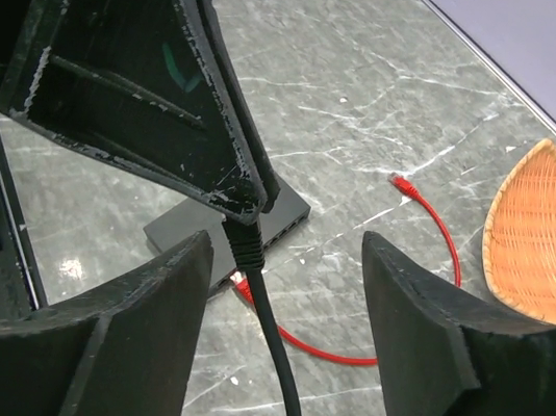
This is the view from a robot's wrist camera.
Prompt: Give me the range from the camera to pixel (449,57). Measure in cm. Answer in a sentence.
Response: In this image, the depth of pixel (449,57) is roughly 65.5cm.

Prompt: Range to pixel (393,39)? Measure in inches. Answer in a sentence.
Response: Pixel (393,39) lies at roughly 26.2in from the camera.

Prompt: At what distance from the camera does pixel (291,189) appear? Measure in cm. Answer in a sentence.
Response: Pixel (291,189) appears at a camera distance of 48.4cm.

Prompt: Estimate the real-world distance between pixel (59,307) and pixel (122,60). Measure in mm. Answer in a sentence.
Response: In the real scene, pixel (59,307) and pixel (122,60) are separated by 83mm, point to point.

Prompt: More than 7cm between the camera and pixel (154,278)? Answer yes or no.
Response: Yes.

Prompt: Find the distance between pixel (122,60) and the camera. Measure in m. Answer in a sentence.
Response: In this image, the depth of pixel (122,60) is roughly 0.133m.

